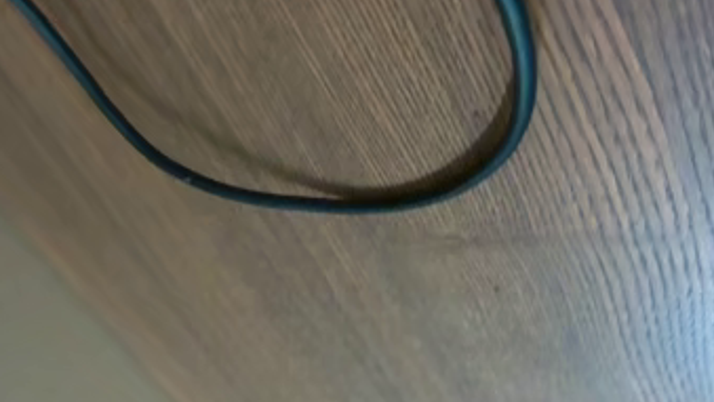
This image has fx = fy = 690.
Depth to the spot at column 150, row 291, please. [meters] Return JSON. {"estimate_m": 0.379}
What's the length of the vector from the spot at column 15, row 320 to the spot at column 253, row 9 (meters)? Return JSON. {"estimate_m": 0.310}
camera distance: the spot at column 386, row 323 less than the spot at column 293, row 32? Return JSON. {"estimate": false}
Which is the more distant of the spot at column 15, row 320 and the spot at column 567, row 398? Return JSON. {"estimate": "spot at column 15, row 320"}
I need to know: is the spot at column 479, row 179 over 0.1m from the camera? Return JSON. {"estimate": true}
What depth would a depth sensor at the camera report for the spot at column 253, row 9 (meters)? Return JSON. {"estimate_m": 0.211}
